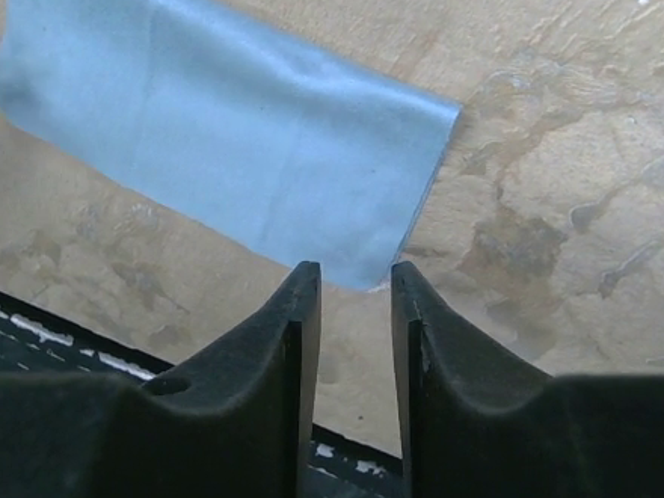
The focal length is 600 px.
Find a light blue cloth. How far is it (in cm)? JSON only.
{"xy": [298, 151], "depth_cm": 17.4}
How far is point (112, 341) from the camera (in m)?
0.216
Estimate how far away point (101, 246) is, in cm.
20.3
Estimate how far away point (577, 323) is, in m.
0.172
